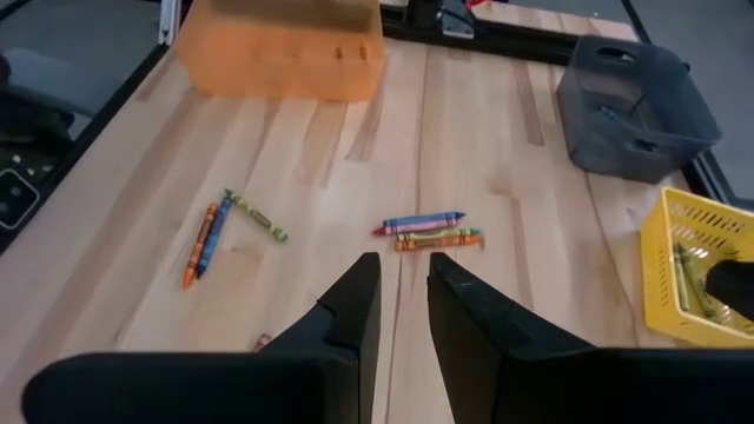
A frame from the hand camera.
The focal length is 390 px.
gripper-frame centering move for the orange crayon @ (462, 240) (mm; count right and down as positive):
79, 113
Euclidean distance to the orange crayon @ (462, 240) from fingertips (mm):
297
